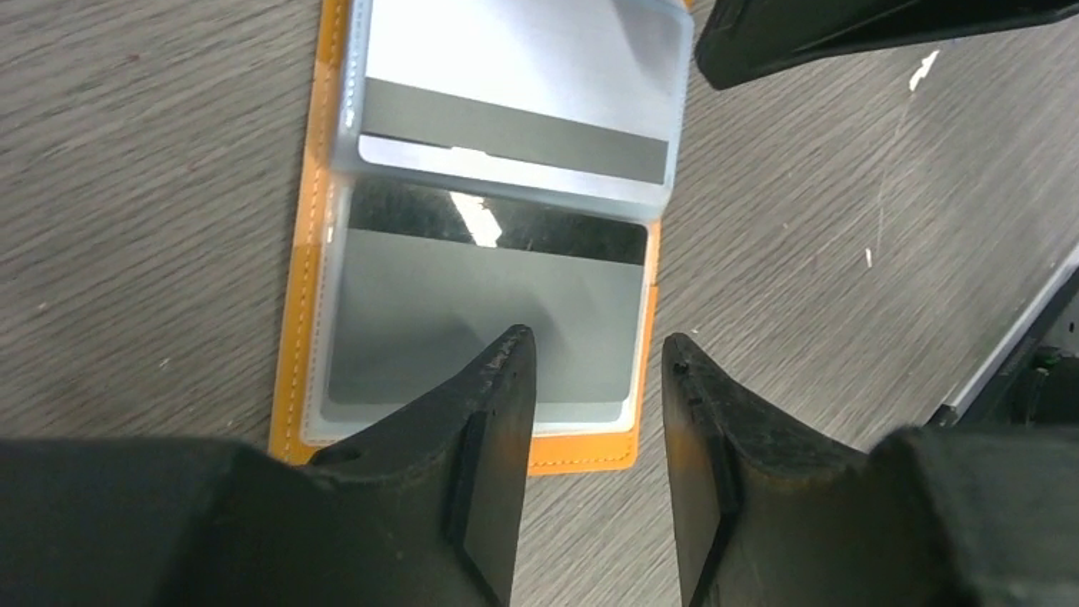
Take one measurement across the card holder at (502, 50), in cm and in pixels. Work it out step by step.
Actual size ≈ 9.6 cm
Opposite edges: (303, 173), (659, 217)
Size in pixels = √((659 - 303)² + (217 - 173)²) = 359 px
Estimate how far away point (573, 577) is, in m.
0.19
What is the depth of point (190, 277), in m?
0.13
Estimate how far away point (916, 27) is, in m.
0.13
